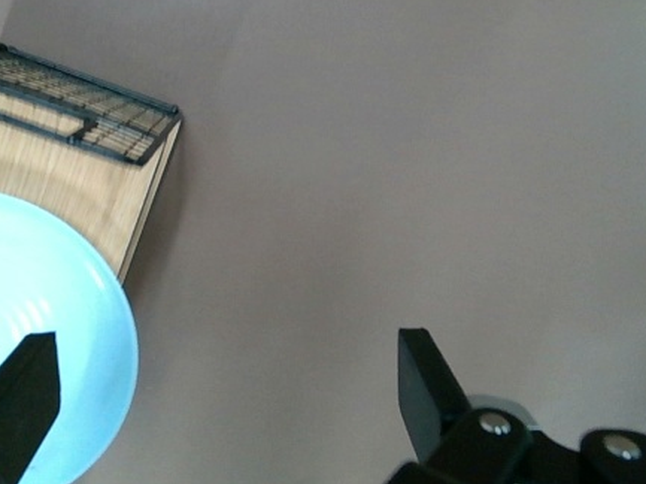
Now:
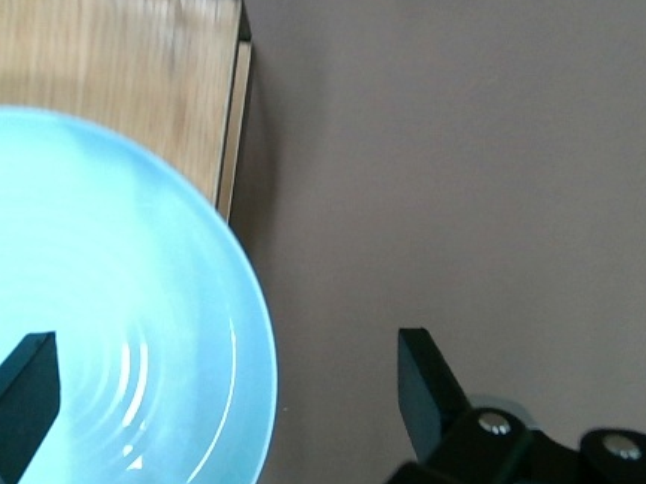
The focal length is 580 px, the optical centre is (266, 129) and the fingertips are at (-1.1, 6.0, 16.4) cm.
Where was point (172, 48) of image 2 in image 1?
[112, 165]
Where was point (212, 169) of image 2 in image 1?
[122, 247]
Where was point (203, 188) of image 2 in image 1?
[113, 260]
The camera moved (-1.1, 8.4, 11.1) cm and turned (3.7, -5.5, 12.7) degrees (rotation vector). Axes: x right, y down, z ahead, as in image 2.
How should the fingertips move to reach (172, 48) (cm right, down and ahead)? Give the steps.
Match in image 1: (112, 165)
Lens distortion: small
Without the rotation = (112, 165) rotated by (-3.7, 5.5, -12.7) degrees = (184, 228)
Disparity in y = 228 - 48 = 180 px
Pixels from centre = 228 - 129 = 99 px
Depth = (focal length · move down - pixels from centre · move ahead) / disparity = (580 · 8.4 - 99 · 11.1) / 180 = (4872 - 1098.9) / 180 = 3773.1 / 180 = 21.0 cm
Right of the camera = (x - centre x) · depth / focal length = (172 - 266) · 21.0 / 580 = -3.4 cm
Down from the camera = (y - centre y) · depth / focal length = (48 - 129) · 21.0 / 580 = -2.9 cm
Offset = (right, down, depth) - fingertips = (-3.4, -2.9, 21.0) - (-1.1, 6.0, 16.4) = (-2.3, -8.9, 4.6) cm
Would closing now pinch that exact spot? no
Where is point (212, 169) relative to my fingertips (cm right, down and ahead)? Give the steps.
Match in image 1: (122, 247)
Lens distortion: small
Without the rotation = (122, 247) rotated by (-3.7, 5.5, -12.7) degrees = (211, 307)
Disparity in y = 307 - 169 = 138 px
Pixels from centre = 307 - 129 = 178 px
Depth = (focal length · move down - pixels from centre · move ahead) / disparity = (580 · 8.4 - 178 · 11.1) / 138 = (4872 - 1975.8) / 138 = 2896.2 / 138 = 21.0 cm
Right of the camera = (x - centre x) · depth / focal length = (212 - 266) · 21.0 / 580 = -2.0 cm
Down from the camera = (y - centre y) · depth / focal length = (169 - 129) · 21.0 / 580 = 1.4 cm
Offset = (right, down, depth) - fingertips = (-2.0, 1.4, 21.0) - (-1.1, 6.0, 16.4) = (-0.9, -4.6, 4.6) cm
Would closing now pinch that exact spot? no
